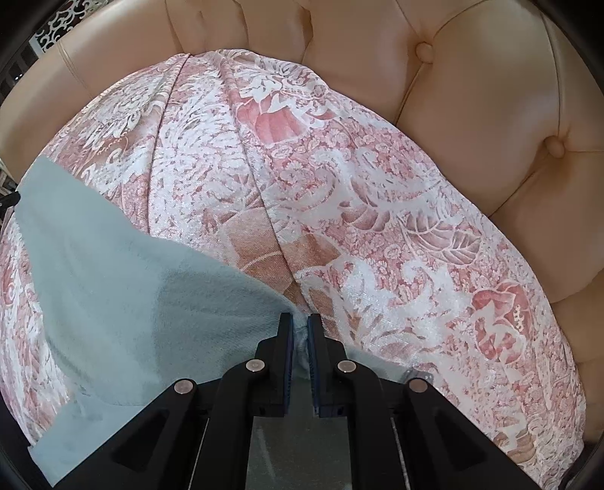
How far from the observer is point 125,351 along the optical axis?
0.101 m

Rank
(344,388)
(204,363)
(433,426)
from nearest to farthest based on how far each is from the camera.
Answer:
(433,426) < (344,388) < (204,363)

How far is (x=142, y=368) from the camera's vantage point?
0.097 m

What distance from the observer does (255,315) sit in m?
0.106

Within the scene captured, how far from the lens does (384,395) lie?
6.2 centimetres

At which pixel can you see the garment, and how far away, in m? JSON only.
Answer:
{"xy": [132, 302], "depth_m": 0.109}

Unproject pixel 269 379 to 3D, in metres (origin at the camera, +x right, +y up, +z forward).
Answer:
(-0.009, -0.037, 0.066)

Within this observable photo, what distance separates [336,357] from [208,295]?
6.7 cm

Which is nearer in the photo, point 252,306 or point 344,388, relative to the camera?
point 344,388

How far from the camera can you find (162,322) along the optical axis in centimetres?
10.4

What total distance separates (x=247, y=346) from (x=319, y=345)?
35 millimetres

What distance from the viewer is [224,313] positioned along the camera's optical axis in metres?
0.106

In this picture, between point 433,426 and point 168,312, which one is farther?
point 168,312

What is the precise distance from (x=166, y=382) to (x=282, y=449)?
0.222 feet

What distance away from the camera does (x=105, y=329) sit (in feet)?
0.348

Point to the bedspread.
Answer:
(377, 227)

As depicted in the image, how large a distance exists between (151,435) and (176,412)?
0.46 inches

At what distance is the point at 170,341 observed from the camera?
10.1 centimetres

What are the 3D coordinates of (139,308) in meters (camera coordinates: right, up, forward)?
(-0.089, -0.027, 0.108)
